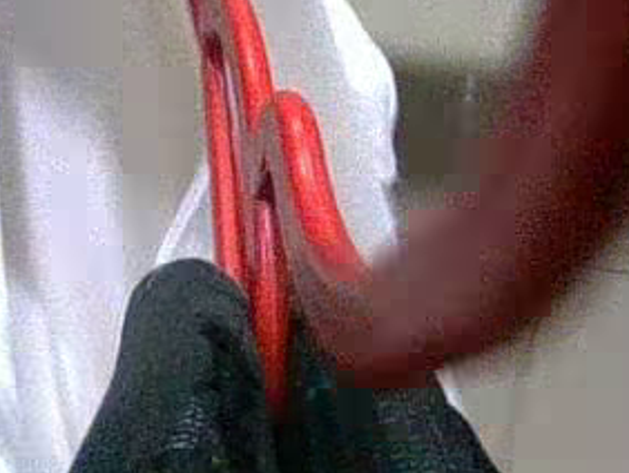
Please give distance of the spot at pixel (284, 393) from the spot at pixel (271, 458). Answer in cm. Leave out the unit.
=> 0.8
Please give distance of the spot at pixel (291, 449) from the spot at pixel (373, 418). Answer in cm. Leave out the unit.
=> 0.7
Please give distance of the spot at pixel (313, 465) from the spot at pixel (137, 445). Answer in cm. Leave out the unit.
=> 1.4
